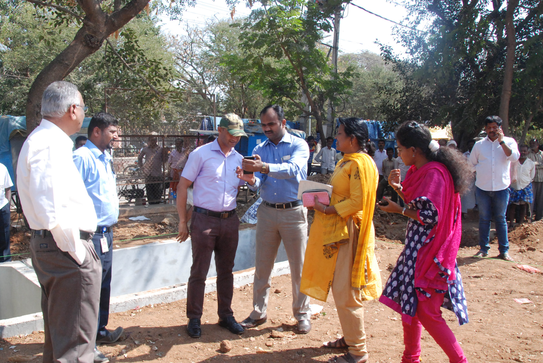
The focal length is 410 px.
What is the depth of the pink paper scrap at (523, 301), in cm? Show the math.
Endpoints: (513, 299), (533, 302)
Real span ≈ 18.3 cm
Apparent span = √((533 - 513)² + (302 - 299)²) = 20 px
Distance = focal length · real span / apparent span = 410 · 18.3 / 20 = 375.1 cm
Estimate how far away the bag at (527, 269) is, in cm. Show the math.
Endpoints: (516, 264), (538, 272)
Real span ≈ 26.8 cm
Apparent span = √((538 - 516)² + (272 - 264)²) = 23 px
Distance = focal length · real span / apparent span = 410 · 26.8 / 23 = 477.7 cm
